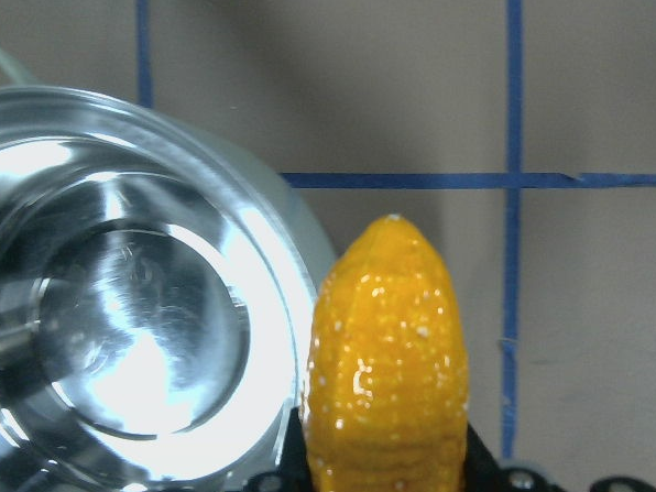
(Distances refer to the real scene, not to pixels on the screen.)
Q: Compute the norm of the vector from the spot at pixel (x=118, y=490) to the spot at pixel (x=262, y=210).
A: 206 mm
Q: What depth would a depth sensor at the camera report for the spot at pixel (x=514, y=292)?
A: 327 mm
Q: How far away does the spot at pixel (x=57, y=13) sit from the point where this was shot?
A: 340 mm
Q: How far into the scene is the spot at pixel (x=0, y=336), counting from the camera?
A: 302 mm
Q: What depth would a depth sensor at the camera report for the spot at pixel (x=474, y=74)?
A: 321 mm
